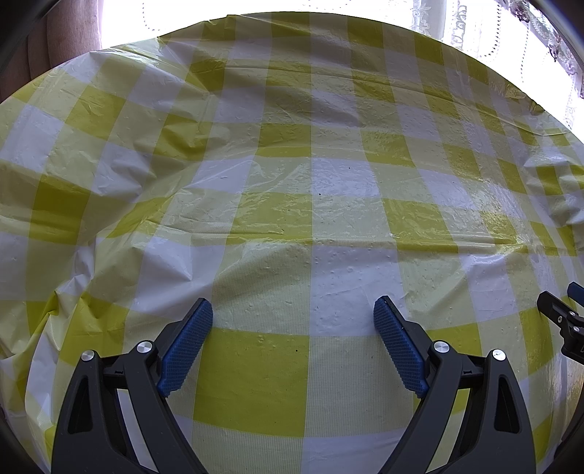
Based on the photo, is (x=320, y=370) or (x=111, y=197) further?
(x=111, y=197)

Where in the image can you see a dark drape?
(54, 43)

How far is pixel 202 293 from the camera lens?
0.405ft

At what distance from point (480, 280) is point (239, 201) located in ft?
0.654

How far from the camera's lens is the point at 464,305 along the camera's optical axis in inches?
4.55

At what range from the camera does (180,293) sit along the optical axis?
12.3 centimetres

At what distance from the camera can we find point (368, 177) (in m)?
0.193

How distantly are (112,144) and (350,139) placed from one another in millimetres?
252

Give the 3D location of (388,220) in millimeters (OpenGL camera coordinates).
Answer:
(73, 17, -160)

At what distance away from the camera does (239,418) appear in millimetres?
84

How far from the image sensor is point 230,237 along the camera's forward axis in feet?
0.488

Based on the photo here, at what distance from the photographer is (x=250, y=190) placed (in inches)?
7.11

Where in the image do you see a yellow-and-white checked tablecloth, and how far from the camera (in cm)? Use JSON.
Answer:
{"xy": [310, 175], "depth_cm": 19.3}

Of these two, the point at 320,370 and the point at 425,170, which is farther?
the point at 425,170

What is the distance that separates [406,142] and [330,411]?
272mm

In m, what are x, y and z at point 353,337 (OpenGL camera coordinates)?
(0.033, -0.051, -0.111)

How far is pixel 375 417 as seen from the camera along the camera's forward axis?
0.082 m

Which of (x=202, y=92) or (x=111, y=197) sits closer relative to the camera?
(x=111, y=197)

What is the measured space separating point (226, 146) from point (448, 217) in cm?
22.9
